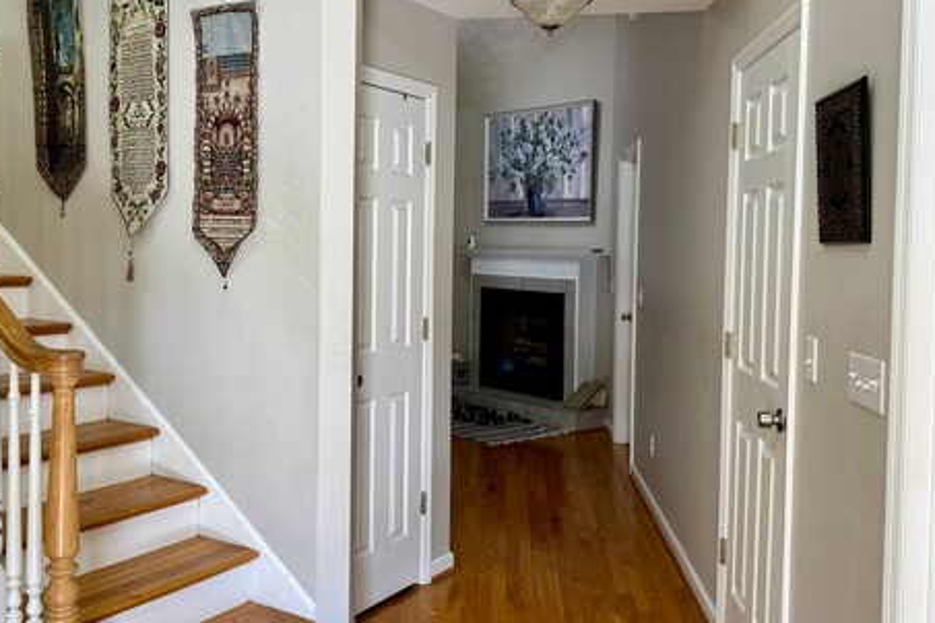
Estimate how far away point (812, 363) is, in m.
2.061
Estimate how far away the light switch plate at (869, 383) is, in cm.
172.5
